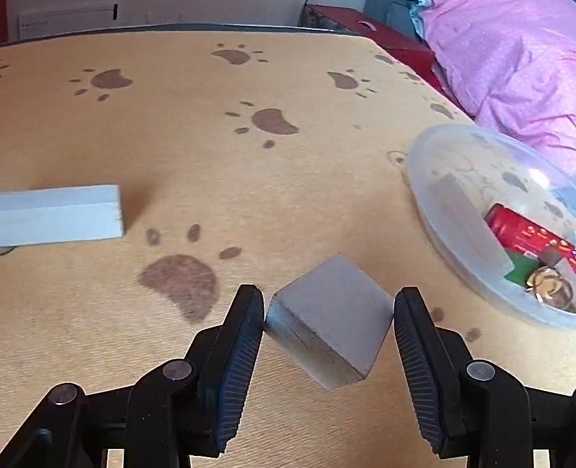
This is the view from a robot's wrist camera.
Q1. How do the pale wooden cube at x=331, y=329 and the paw-print tablecloth at x=199, y=119 compare, which is closer to the camera?
A1. The pale wooden cube is closer.

Q2. Let me check the distance from the pale wooden cube at x=331, y=329 to point x=274, y=192.
A2. Close to 17.0 centimeters.

Q3. What's the range from the camera to point x=274, y=192?
A3. Roughly 26.8 centimeters.

Q4. How far away does point x=48, y=122 sit from the point where this was shot?
A4. Roughly 26.9 centimeters.

Q5. Camera distance of the long pale wooden block at x=49, y=216?
A5. Looks like 18.6 centimeters.

Q6. Say which is more distant from the camera: point x=550, y=130 or point x=313, y=180.
A6. Point x=550, y=130, it's more distant.

Q7. Estimate the camera's range to point x=405, y=465.
A7. It's 15.9 centimeters away.

